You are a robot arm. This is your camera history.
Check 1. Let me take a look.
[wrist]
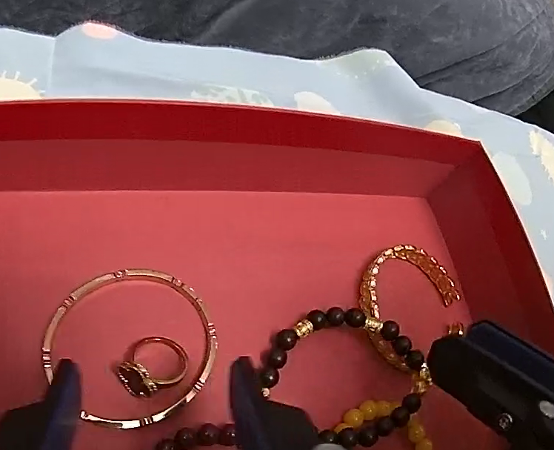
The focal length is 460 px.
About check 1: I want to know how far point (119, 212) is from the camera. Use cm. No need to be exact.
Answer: 17 cm.
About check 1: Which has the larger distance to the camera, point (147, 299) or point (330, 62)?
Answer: Point (330, 62).
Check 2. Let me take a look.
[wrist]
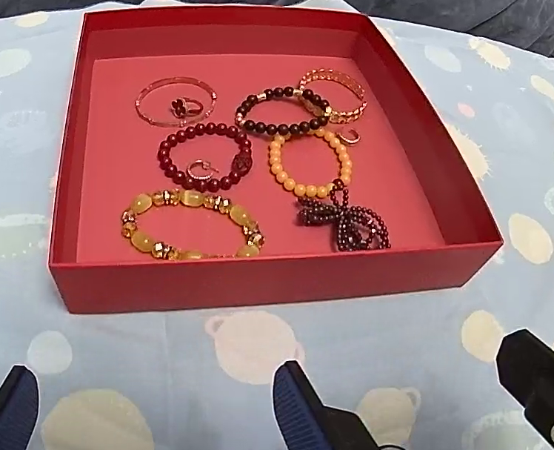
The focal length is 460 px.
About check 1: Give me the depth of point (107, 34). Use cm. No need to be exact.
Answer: 21 cm.
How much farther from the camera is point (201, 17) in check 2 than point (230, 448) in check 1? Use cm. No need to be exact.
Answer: 20 cm.
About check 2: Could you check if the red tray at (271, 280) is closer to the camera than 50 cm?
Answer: Yes.
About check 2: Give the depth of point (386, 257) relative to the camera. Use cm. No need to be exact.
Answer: 22 cm.
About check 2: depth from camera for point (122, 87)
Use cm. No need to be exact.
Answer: 33 cm.
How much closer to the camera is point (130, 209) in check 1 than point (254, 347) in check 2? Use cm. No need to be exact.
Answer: 6 cm.
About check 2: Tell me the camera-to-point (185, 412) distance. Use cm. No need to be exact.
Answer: 20 cm.
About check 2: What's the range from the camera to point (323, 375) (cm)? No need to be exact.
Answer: 23 cm.
